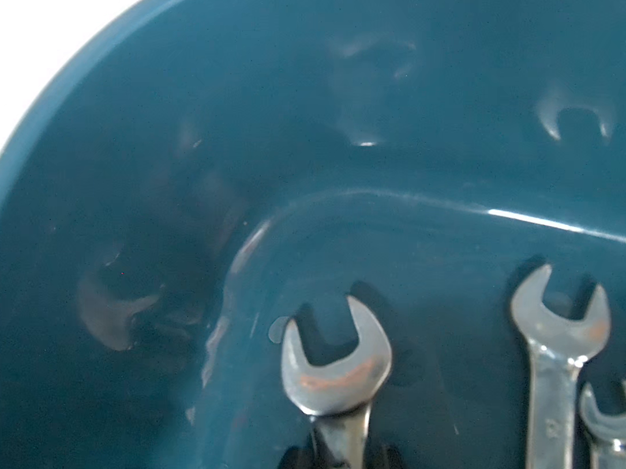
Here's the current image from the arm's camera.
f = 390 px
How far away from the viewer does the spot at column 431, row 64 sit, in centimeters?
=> about 7.7 cm
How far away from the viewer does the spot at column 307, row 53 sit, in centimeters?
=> about 8.0 cm
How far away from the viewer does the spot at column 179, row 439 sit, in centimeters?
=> about 10.2 cm
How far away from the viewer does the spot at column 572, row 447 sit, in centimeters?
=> about 8.5 cm
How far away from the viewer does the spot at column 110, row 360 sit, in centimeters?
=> about 8.9 cm
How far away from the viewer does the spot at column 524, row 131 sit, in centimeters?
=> about 8.4 cm
